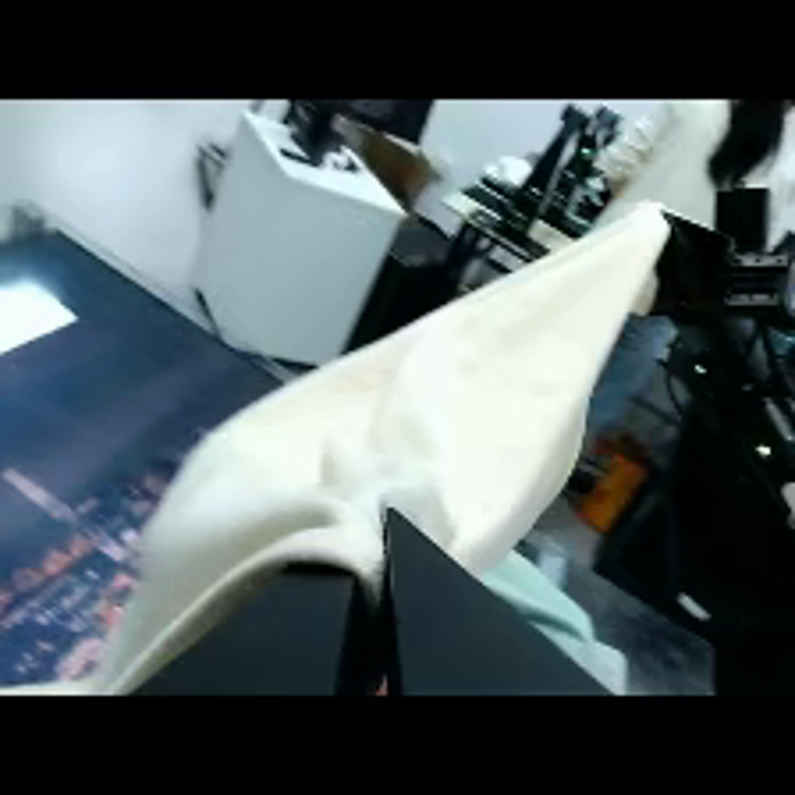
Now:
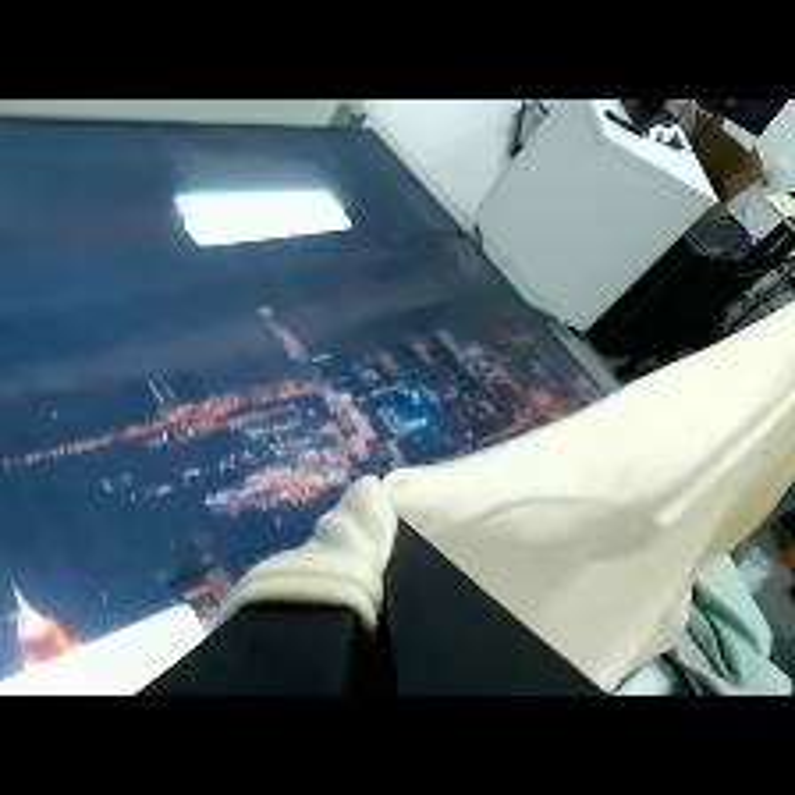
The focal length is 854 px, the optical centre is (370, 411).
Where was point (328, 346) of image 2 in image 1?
[90, 490]
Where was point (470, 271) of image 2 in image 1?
[206, 362]
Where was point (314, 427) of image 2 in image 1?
[103, 586]
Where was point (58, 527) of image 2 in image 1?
out of view
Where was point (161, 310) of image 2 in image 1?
out of view
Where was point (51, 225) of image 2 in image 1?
out of view
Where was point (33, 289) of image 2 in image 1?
out of view
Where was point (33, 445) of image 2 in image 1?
out of view
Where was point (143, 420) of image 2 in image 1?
out of view
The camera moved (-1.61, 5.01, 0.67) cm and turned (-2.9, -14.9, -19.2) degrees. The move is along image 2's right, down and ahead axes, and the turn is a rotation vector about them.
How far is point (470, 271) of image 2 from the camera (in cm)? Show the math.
Same point in image 1: (206, 362)
Lens distortion: small
Without the rotation = (206, 362) rotated by (2.9, 14.9, 19.2) degrees = (458, 306)
Disparity in y = 306 - 271 = 35 px
Pixels from centre = 306 - 411 = -105 px
Depth = (focal length * move down - pixels from centre * move ahead) / disparity = (854 * 5.01 - (-105) * 0.67) / 35 = (4278.54 - (-70.35)) / 35 = 4348.89 / 35 = 124.3 cm
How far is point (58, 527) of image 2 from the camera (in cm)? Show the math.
Same point in image 1: out of view, so can't triangulate
Depth by eye ≈ 65.7 cm
